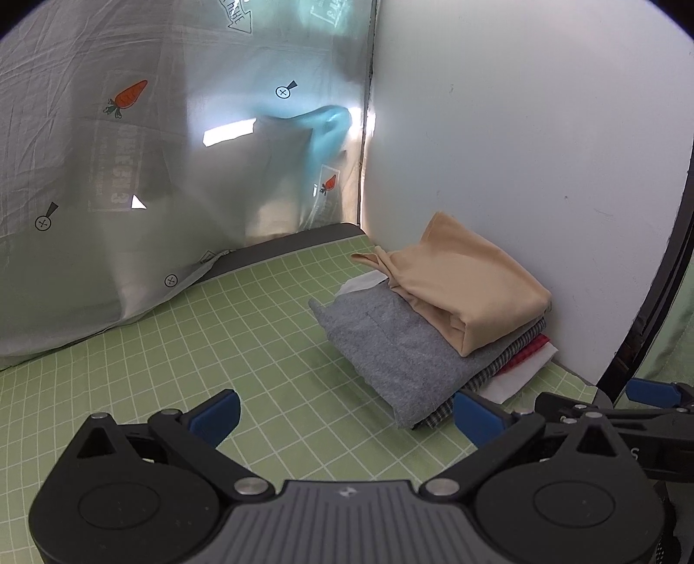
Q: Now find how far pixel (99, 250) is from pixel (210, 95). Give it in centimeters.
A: roughly 31.0 centimeters
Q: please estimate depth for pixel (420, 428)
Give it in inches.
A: Close to 17.2 inches.
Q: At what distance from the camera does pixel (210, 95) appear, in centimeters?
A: I'd estimate 40.4 centimeters.
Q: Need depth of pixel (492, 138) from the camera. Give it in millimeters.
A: Estimated at 506 millimeters.
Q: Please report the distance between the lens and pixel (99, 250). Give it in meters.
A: Pixel (99, 250) sits about 0.404 meters away.
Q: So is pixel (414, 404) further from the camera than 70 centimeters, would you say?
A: nope
